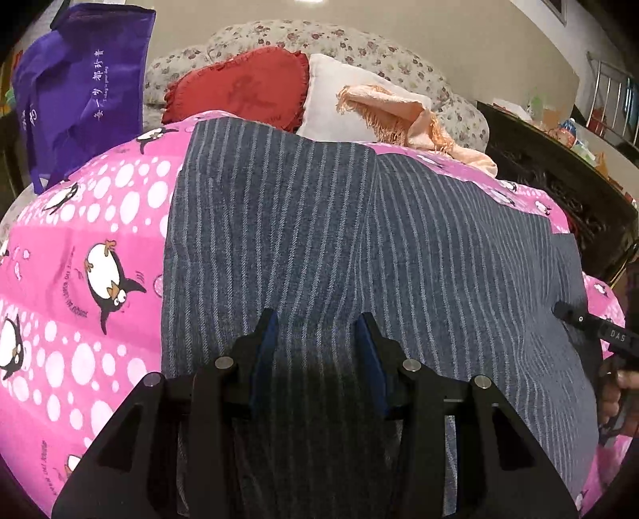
The z-distance from the camera to point (362, 98) is 498 mm.
The real-world distance between point (178, 266) and point (187, 227) is approximately 23 mm.
The distance from the camera to point (187, 227) is 124 mm.
Relative to the camera, point (172, 253) sits at a depth of 120 mm.
From the lens, point (395, 117) is about 520 mm away.
The camera's distance to point (268, 279) comes out to 121 mm.
